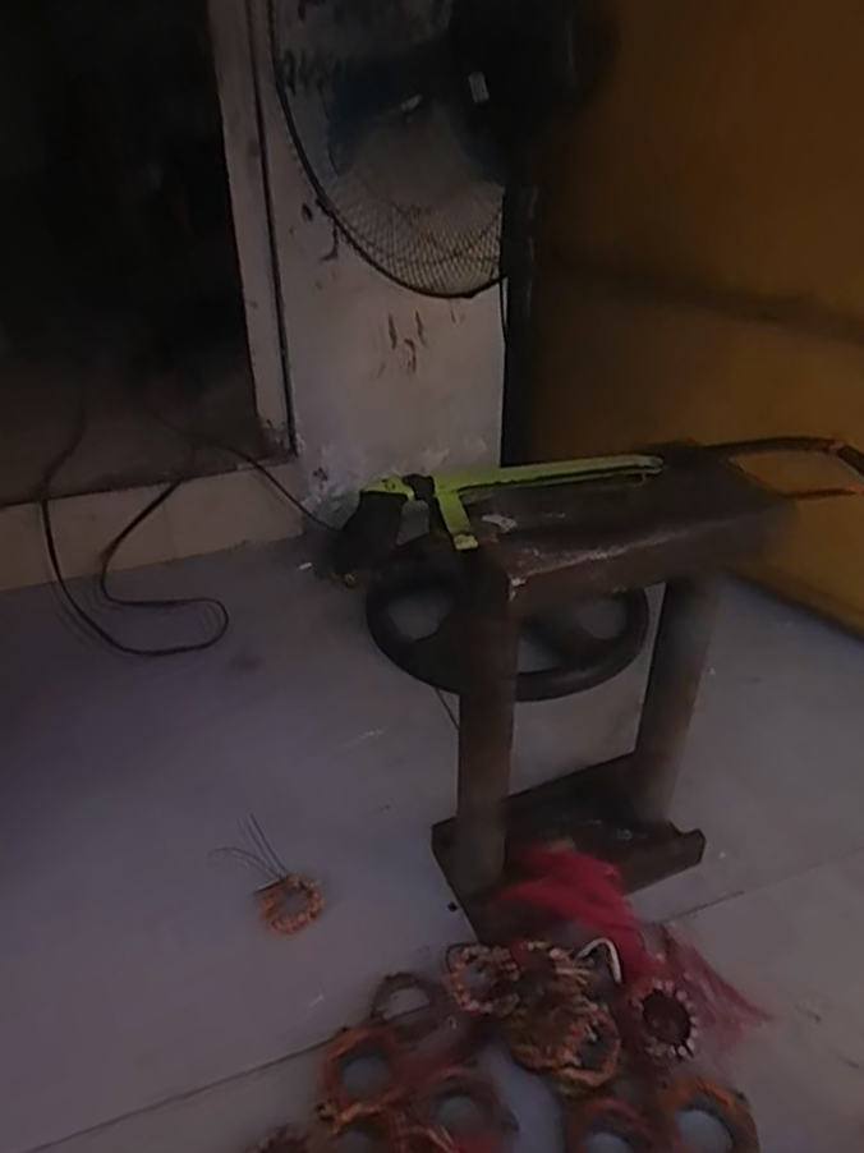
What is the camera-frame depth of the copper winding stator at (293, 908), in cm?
81.8
